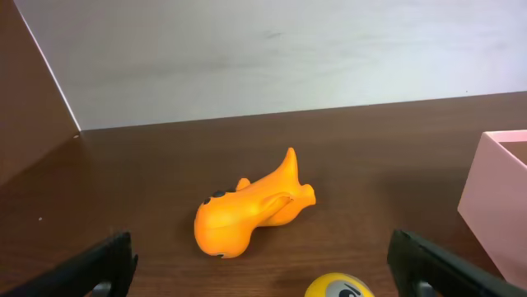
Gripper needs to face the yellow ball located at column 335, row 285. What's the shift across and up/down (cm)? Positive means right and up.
5.2, -10.3
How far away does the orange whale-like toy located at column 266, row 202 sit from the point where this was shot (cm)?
28.2
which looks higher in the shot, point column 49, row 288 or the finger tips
the finger tips
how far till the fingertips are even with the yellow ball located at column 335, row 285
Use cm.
6.0
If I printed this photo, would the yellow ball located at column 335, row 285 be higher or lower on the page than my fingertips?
lower
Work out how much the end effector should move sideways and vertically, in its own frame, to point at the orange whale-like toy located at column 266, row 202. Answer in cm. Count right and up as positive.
0.2, -10.2
